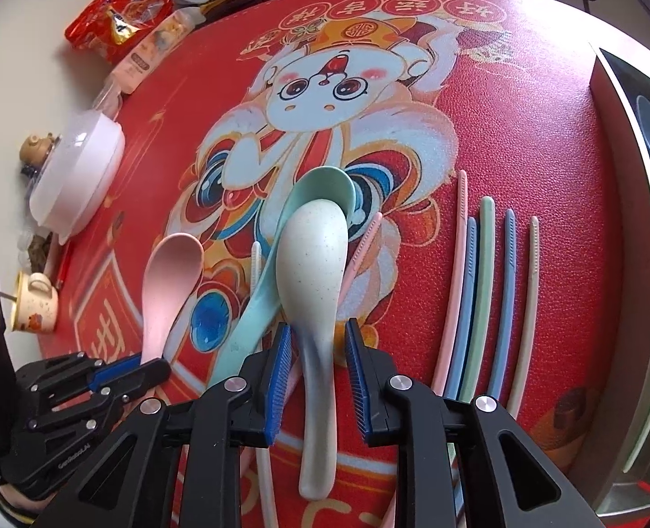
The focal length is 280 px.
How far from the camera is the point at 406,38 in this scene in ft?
0.588

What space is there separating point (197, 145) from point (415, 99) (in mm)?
195

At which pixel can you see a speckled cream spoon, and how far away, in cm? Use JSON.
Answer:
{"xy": [314, 273], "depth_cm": 11.2}

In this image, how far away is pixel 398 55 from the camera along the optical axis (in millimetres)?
175

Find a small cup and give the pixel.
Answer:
(36, 302)

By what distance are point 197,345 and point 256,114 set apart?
18.7 cm

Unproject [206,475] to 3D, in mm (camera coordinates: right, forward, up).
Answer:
(-24, 42, -44)

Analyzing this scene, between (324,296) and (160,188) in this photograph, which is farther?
(160,188)

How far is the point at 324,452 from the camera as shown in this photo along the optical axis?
0.350ft

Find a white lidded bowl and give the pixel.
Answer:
(79, 173)

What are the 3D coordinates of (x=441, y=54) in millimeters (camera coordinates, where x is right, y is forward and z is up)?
(94, 160, 165)

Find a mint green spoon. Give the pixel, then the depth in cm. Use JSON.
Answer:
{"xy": [271, 292], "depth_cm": 13.3}

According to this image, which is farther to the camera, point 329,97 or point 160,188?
point 160,188

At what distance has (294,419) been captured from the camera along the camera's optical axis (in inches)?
4.89

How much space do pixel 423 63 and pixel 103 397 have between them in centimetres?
31.4

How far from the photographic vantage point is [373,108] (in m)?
0.165

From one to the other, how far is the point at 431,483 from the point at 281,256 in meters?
0.101

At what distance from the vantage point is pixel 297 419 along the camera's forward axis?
4.88 inches

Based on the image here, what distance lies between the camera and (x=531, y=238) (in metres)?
0.104

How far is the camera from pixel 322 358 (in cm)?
11.5

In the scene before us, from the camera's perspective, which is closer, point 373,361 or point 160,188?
point 373,361

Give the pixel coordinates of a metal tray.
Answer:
(628, 182)
